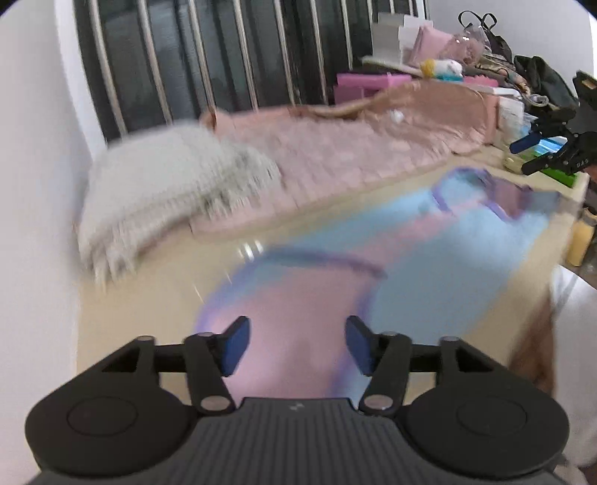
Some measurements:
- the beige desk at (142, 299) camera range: 0.251 meters.
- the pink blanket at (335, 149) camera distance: 0.473 meters.
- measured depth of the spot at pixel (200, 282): 0.263 meters.
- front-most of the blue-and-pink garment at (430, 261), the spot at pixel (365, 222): The blue-and-pink garment at (430, 261).
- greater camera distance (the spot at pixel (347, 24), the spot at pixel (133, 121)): The spot at pixel (347, 24).
